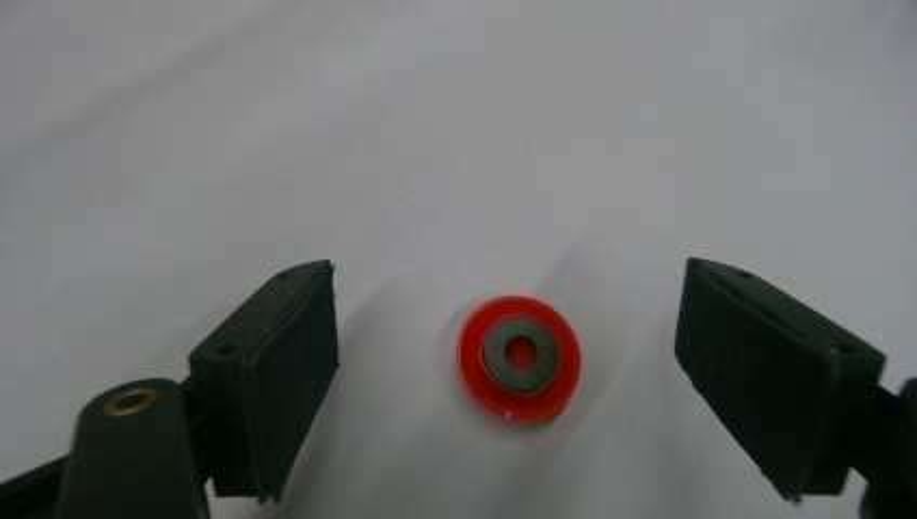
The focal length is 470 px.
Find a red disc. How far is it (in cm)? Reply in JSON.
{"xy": [520, 405], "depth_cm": 10.5}
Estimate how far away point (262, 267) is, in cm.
11.9
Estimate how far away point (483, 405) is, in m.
0.11
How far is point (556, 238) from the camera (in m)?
0.13
